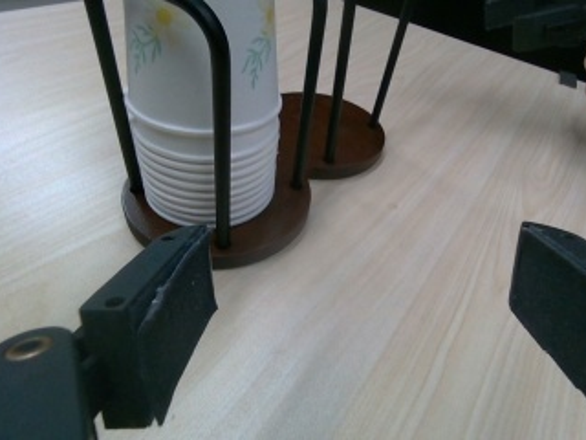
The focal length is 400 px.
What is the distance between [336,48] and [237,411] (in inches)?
16.21

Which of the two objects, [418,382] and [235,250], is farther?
[235,250]

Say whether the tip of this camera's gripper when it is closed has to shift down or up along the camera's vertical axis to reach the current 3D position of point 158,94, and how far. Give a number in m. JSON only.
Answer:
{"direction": "up", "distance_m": 0.060}

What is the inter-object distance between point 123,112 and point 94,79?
18.4 centimetres

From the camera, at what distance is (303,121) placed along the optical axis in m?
0.22

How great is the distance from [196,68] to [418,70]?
344 mm

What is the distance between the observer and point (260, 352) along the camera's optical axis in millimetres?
177

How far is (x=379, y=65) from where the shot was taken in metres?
0.43

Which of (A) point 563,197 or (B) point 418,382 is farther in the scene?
(A) point 563,197

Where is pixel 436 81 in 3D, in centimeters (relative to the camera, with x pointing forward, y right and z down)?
(41.8, 15.6, -15.0)

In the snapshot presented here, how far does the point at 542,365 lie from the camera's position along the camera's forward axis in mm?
181

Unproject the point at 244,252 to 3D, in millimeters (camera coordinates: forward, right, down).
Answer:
(205, -24, 16)

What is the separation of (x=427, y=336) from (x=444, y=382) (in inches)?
0.90

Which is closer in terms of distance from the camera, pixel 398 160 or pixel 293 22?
pixel 398 160

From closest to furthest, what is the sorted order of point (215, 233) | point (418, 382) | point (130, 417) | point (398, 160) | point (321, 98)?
point (130, 417), point (418, 382), point (215, 233), point (398, 160), point (321, 98)

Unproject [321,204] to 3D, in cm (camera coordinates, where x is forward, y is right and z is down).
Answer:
(25.4, 1.9, -1.0)

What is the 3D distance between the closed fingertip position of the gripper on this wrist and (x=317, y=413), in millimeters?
86

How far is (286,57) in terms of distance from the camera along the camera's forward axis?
420 mm

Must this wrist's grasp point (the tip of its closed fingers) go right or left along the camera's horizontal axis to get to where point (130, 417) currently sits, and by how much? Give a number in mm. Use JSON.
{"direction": "left", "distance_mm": 47}

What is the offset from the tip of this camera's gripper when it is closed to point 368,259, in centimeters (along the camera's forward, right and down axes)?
(11.1, 2.5, 1.5)

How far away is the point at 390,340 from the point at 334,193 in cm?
10.9

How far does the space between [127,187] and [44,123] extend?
11.0cm

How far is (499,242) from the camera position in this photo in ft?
0.79

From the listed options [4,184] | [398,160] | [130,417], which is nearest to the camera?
[130,417]

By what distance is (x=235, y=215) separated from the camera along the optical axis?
21.4cm

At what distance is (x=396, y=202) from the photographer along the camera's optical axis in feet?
0.86

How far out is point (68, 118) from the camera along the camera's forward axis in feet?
0.97
